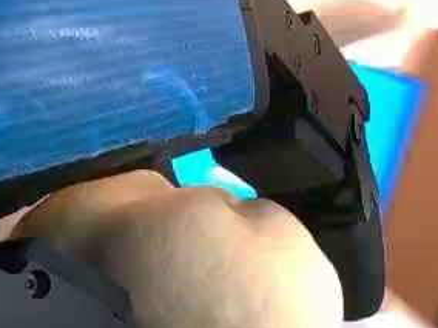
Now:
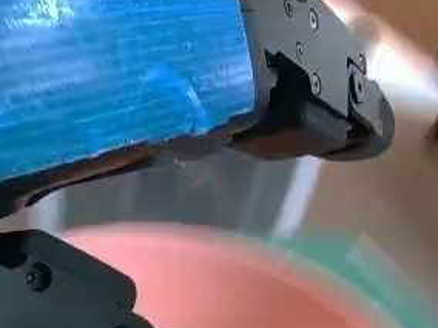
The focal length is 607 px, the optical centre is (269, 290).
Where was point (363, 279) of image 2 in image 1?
out of view
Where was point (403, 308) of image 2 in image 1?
out of view
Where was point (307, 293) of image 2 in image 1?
out of view
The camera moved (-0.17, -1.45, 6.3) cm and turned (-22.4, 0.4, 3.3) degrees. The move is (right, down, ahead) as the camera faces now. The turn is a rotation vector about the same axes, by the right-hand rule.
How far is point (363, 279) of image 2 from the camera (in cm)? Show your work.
Same point in image 1: out of view, so can't triangulate
Depth by eye ≈ 56.9 cm
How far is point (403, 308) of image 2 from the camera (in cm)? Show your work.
Same point in image 1: out of view, so can't triangulate
Depth by eye ≈ 54.4 cm
